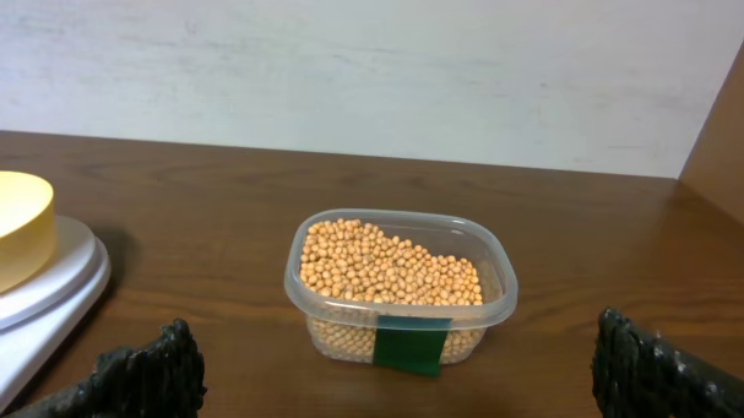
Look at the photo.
(1) If you push the white scale @ 44,305 toward the centre of the photo, on which side of it are you, right or left? Format: JSON
Solution: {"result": "left"}
(2) With x increasing rightward, is the step dx from the image centre to the white scale @ 44,305 positive? Format: JSON
Solution: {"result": "no"}
